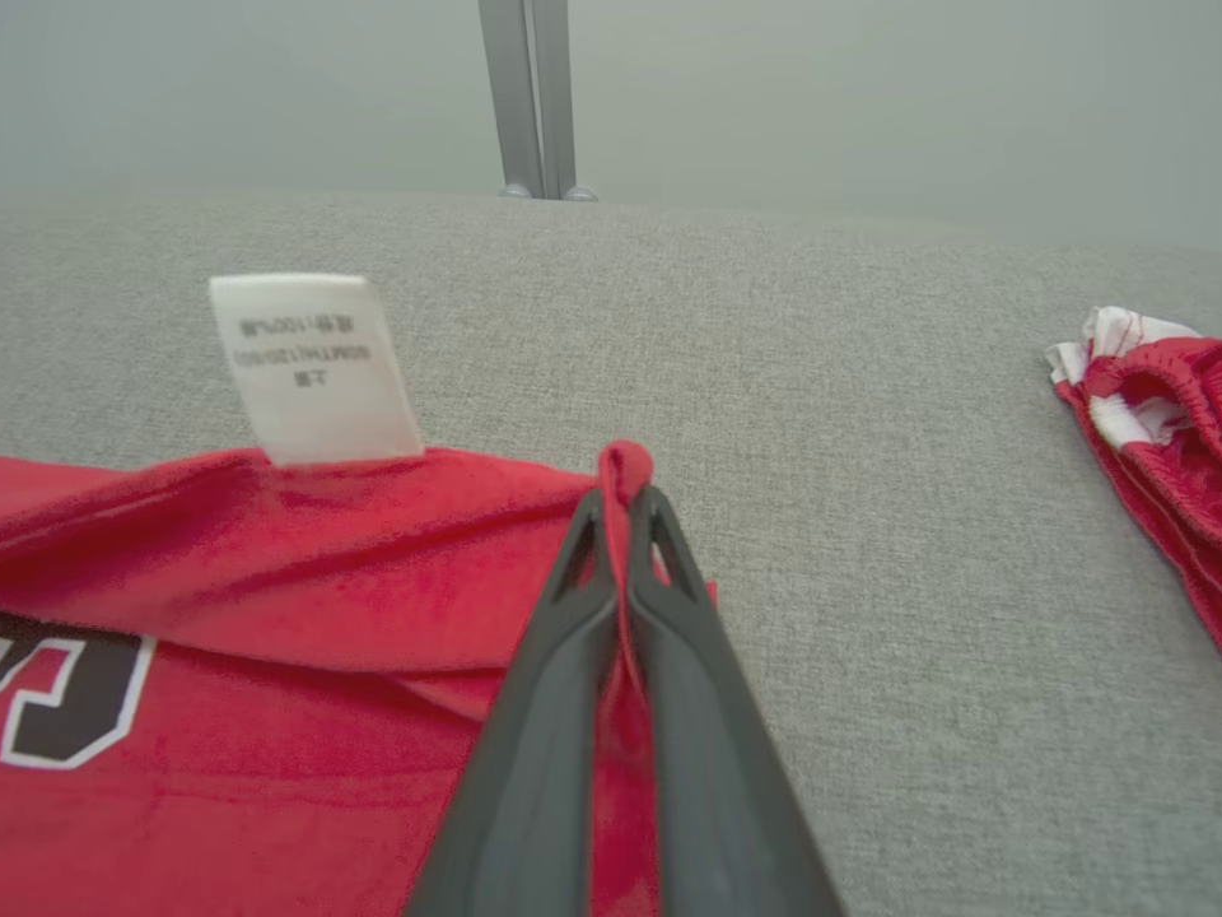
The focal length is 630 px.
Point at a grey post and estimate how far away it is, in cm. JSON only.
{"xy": [533, 94], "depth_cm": 58.4}
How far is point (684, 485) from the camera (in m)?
0.197
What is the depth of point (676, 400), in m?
0.223
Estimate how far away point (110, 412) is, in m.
0.224
